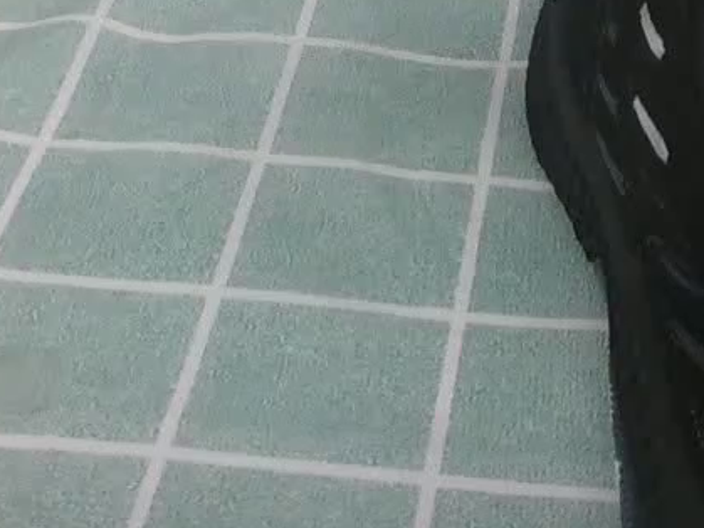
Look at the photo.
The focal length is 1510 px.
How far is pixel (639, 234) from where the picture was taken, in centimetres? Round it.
It's 23cm away.
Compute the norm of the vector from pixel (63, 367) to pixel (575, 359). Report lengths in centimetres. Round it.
My estimate is 10cm.
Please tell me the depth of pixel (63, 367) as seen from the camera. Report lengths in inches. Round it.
Roughly 12in from the viewpoint.
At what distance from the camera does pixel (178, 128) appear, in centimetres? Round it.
The camera is 35cm from pixel (178, 128).
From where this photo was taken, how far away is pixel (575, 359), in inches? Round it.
I'd say 12in.
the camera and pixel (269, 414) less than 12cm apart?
No.
